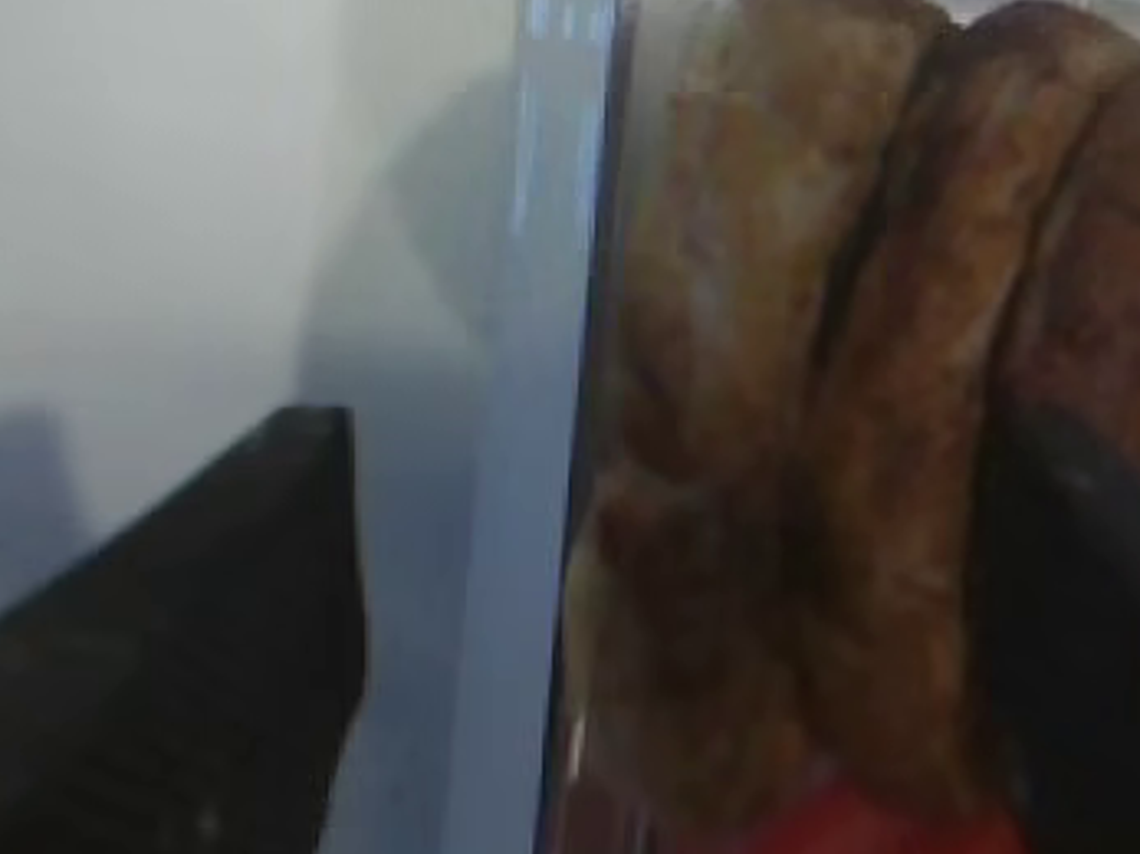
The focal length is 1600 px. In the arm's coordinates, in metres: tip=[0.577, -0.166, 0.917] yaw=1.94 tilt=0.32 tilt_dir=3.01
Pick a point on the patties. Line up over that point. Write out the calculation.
Patties: at (1072, 349)
Going straight down, the gripper lands at: (657, 488)
Error right in the picture ≈ 0.042 m
Error up in the picture ≈ 0.008 m
Picture right, in the arm's axes = (cos(yaw), sin(yaw)) = (cos(1.94), sin(1.94)) = (-0.361, 0.933)
Picture up, in the arm's axes = (-sin(yaw), cos(yaw)) = (-0.933, -0.361)
Move = error right · picture right + error up · picture up = 0.042 · (-0.361, 0.933) + 0.008 · (-0.933, -0.361) = (-0.023, 0.036) m
Goal = tip + move = (0.577, -0.166) + (-0.023, 0.036) = (0.554, -0.130) m
Length of the move = √((-0.023)² + 0.036²) = 0.043 m
Lined up before the move (within 0.02 m)? 0.043 ≥ 0.02, so no
